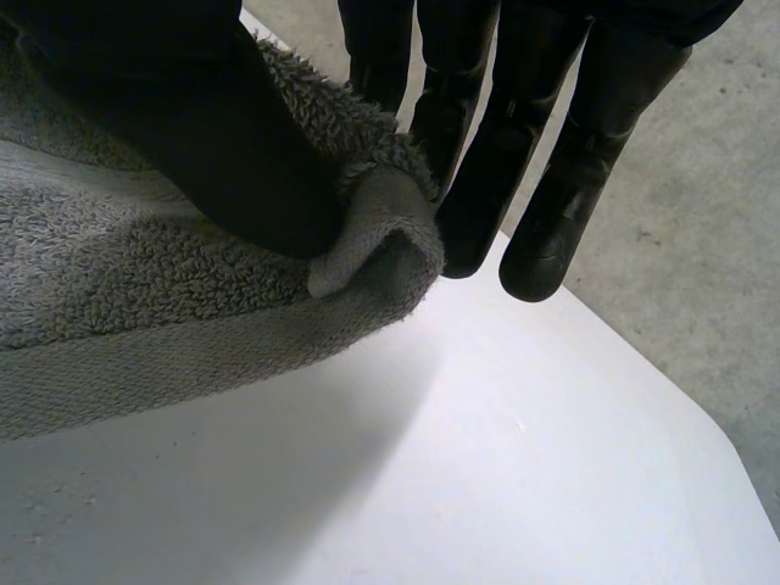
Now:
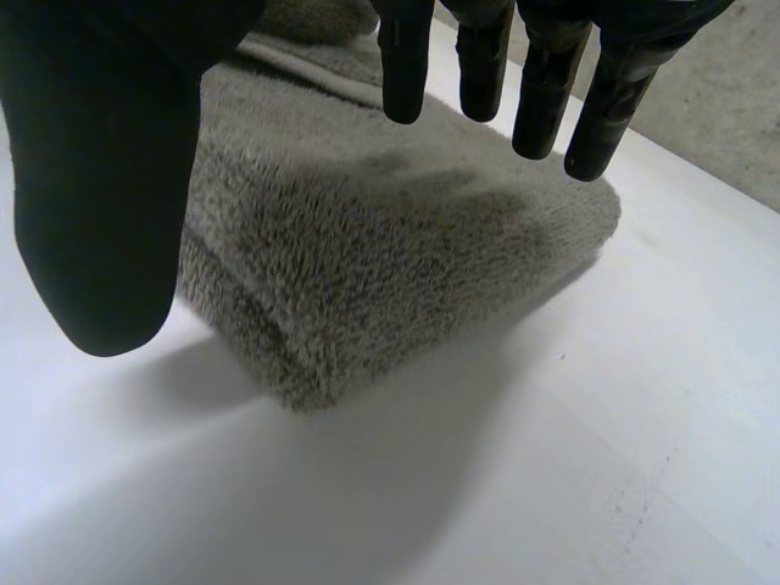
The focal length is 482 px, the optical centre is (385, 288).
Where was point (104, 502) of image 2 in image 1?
out of view
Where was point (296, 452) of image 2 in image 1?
out of view
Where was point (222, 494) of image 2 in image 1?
out of view
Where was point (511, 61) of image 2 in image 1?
[276, 37]
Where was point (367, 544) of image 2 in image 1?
out of view
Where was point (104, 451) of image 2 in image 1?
out of view
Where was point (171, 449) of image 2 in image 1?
out of view
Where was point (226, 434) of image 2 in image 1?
out of view
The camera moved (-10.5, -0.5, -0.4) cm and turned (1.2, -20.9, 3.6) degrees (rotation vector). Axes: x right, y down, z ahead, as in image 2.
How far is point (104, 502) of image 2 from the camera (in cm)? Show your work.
Same point in image 1: out of view, so can't triangulate
Estimated depth ≈ 11.9 cm
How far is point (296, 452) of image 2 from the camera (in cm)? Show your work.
Same point in image 1: out of view, so can't triangulate
Estimated depth ≈ 14.0 cm
